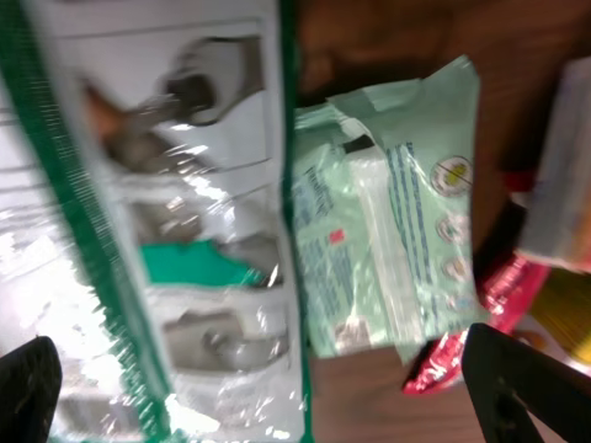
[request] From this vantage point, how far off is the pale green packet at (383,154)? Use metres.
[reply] 0.126 m
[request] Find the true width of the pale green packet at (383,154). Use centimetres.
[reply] 5.6 cm
